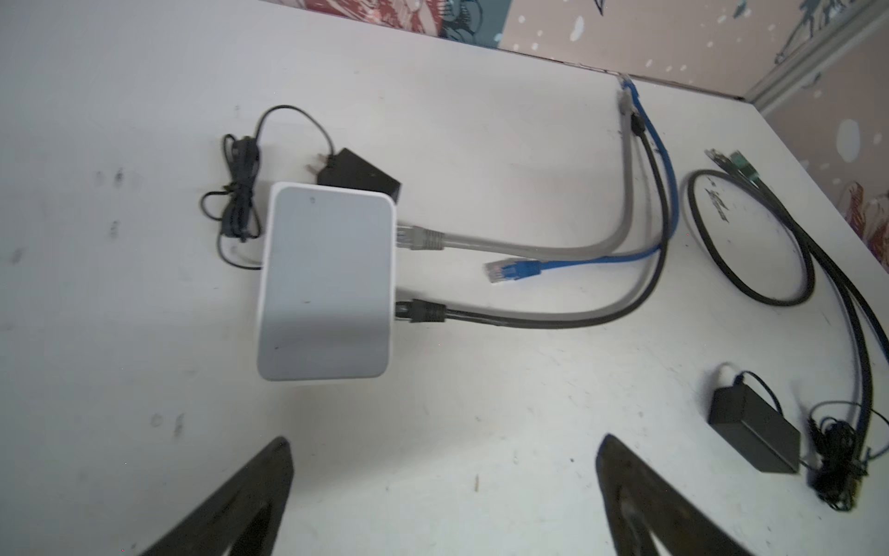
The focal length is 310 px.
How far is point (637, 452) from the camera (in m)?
0.218
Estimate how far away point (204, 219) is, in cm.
20.2
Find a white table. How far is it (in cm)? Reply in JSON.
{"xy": [144, 96], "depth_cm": 22.7}
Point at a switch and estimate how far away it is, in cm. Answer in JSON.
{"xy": [327, 284], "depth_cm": 17.2}
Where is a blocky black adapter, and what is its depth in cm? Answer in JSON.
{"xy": [358, 175], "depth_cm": 21.9}
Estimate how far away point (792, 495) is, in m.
0.240
